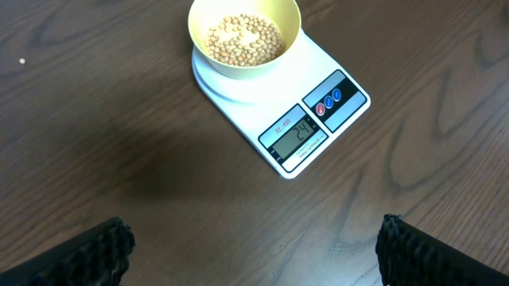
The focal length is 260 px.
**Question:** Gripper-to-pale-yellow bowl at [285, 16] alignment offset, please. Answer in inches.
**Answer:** 1.3 inches to the right / 2.9 inches up

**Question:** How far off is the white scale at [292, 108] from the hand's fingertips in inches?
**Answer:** Approximately 9.1 inches

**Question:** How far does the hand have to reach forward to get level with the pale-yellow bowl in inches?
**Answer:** Approximately 10.2 inches

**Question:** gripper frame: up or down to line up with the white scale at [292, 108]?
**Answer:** Down

